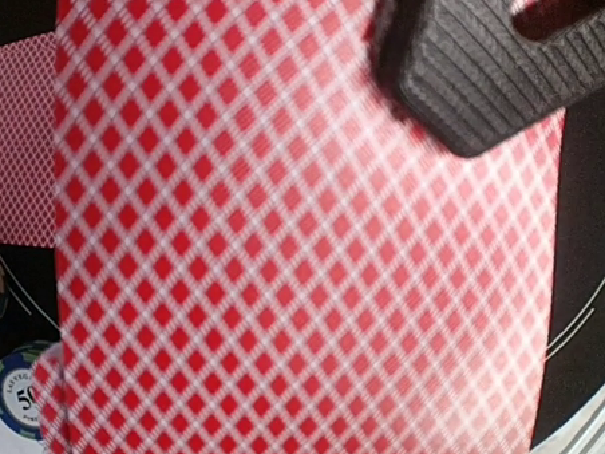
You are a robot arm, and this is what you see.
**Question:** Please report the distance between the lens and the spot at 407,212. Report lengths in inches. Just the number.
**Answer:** 1.9

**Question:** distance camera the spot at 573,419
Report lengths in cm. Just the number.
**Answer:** 21.4

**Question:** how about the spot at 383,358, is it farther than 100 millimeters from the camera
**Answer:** No

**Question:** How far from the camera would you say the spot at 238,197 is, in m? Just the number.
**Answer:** 0.046

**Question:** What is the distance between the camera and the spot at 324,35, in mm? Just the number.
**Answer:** 45

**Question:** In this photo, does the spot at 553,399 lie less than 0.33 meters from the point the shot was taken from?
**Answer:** Yes

